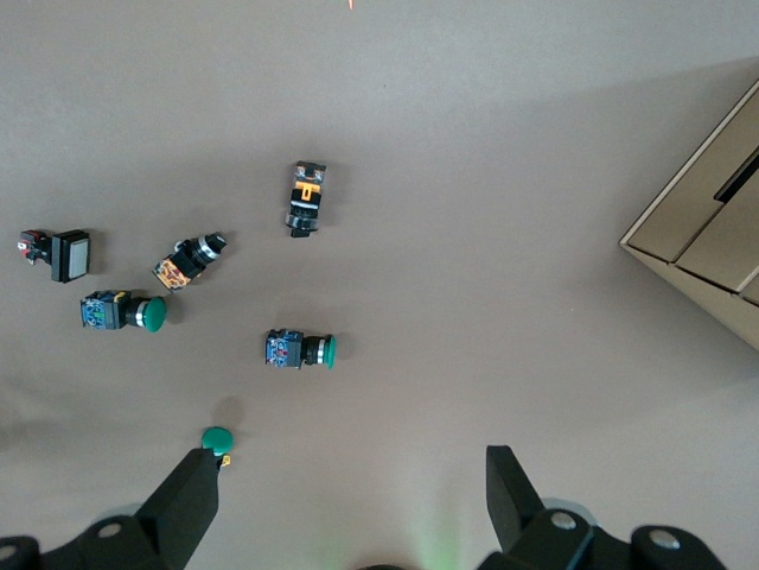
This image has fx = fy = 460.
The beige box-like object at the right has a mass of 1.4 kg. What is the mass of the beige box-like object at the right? 1.4 kg
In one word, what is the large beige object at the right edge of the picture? Box
quick one: wrist camera frame, up or down for the fingers to point at the cardboard box @ (712, 248) Up.
The gripper needs to line up with the cardboard box @ (712, 248); what side-to-side move does that take? 31.1 cm to the right.
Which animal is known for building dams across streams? The beaver
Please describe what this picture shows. Several small, mostly black devices, some with green round ends, lie scattered on a plain grey surface, with dark gripper fingers at the bottom edge and part of a beige, box-like object at the right.
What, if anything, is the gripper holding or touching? The gripper does not appear to be holding anything, although a green-topped object is partly hidden by its left finger.
Along the approach vector, what's the offset from the TCP to the cardboard box @ (712, 248)? ~25.3 cm.
